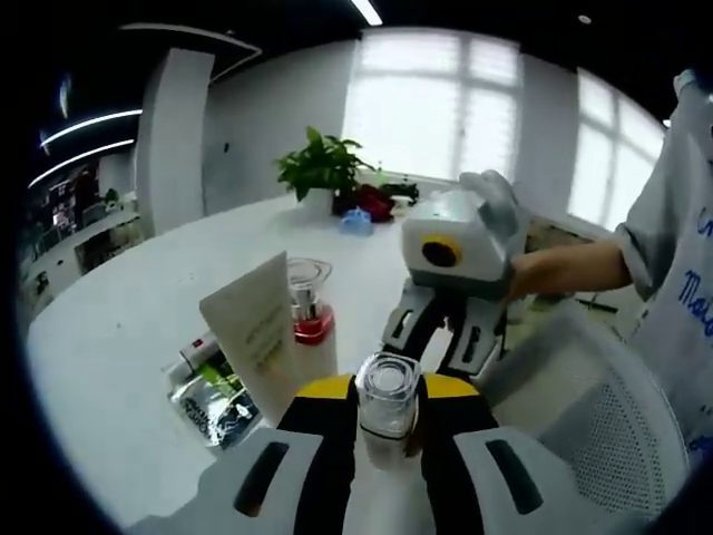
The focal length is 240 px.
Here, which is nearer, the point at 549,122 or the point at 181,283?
the point at 181,283

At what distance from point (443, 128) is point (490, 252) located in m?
2.173

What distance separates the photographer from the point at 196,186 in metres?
1.988

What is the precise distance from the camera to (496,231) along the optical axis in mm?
136

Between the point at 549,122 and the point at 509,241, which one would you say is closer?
the point at 509,241

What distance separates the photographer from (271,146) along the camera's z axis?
212.7 cm

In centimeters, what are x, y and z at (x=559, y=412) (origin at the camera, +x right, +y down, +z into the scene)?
(18.1, 13.9, 15.4)

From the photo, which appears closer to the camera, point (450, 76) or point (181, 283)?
point (181, 283)

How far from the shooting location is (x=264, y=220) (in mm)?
864

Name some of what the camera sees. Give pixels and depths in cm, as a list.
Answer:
- white tube (263, 340): 10.8 cm

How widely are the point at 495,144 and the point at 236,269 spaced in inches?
86.82

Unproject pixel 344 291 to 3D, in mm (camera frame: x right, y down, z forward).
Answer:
(-66, 32, 447)

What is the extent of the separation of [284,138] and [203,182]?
1.509 meters

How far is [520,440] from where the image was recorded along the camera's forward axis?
50mm

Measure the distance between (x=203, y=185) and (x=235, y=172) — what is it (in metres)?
0.716

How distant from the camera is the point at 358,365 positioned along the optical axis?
288 millimetres

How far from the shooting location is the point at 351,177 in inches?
35.43

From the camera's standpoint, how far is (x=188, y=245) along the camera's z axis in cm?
58.1
